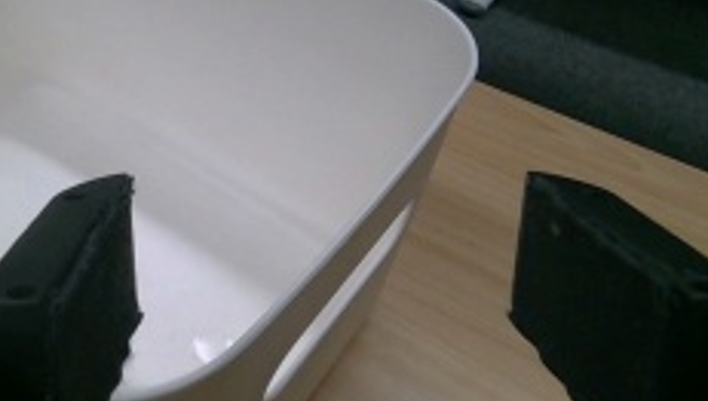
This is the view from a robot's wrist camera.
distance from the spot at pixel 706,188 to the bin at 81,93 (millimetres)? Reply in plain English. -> The distance is about 369 mm.
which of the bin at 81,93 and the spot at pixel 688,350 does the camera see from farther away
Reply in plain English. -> My answer is the bin at 81,93.
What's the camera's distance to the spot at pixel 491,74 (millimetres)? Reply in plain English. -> Close to 1534 mm.
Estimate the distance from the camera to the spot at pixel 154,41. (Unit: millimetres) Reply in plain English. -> Roughly 317 mm from the viewpoint.
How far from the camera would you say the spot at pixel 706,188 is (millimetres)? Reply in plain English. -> Depth: 423 mm.
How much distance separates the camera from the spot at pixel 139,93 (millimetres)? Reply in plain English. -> Depth: 343 mm.
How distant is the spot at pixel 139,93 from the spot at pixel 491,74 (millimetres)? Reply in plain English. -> Close to 1282 mm.
